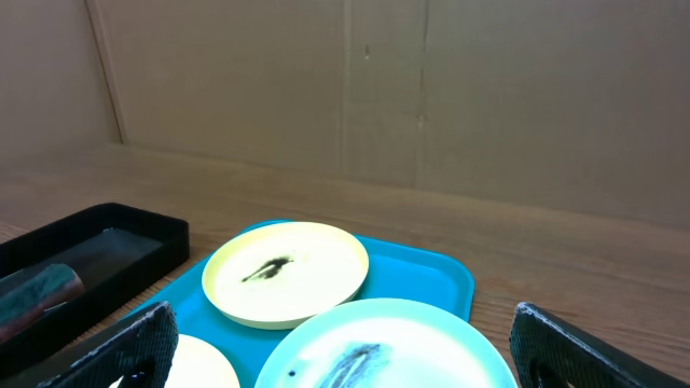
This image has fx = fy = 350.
Given the gripper's current pointing direction, how far ahead of the fingertips is the blue plate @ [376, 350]? [centimetres] Roughly is fine.
Answer:
14 cm
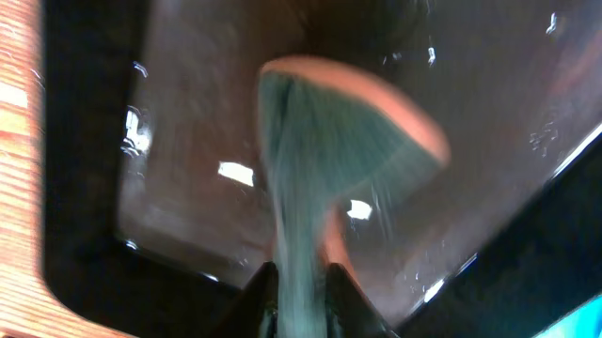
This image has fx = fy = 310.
Given the gripper's current pointing direction, how far ahead of the fingertips is the black tray @ [188, 112]? [centimetres] Roughly is fine.
Answer:
5 cm
